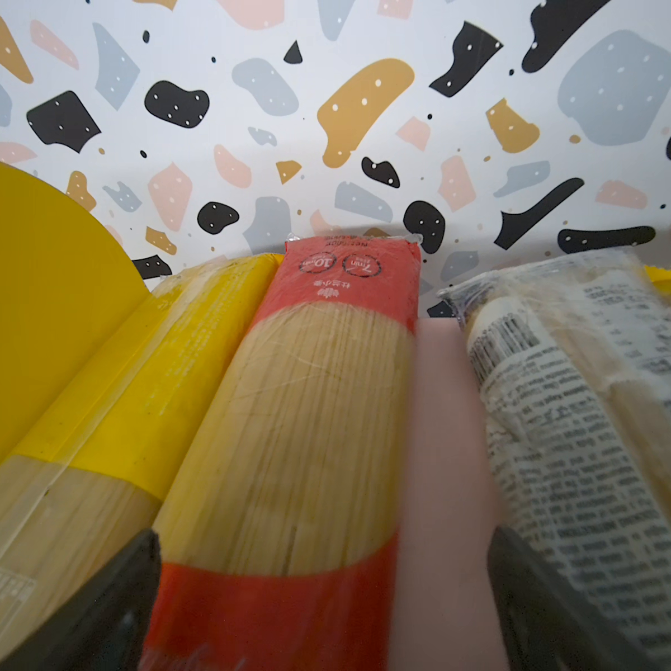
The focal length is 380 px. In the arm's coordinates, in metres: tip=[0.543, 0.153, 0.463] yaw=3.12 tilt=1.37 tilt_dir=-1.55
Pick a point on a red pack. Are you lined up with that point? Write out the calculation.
Red pack: at (308, 419)
Spot straight below the gripper: (331, 570)
Gap right in the image ≈ -0.006 m
Gap up in the image ≈ 0.043 m
Image right, in the arm's axes = (cos(yaw), sin(yaw)) = (cos(3.12), sin(3.12)) = (-1.000, 0.022)
Image up, in the arm's axes = (-sin(yaw), cos(yaw)) = (-0.022, -1.000)
Move = gap right · image right + gap up · image up = -0.006 · (-1.000, 0.022) + 0.043 · (-0.022, -1.000) = (0.005, -0.043) m
New position = tip + move = (0.543, 0.153) + (0.005, -0.043) = (0.548, 0.110) m
Length of the move = √(0.005² + (-0.043)²) = 0.043 m
Lined up (within 0.02 m)? 0.043 ≥ 0.02, so no
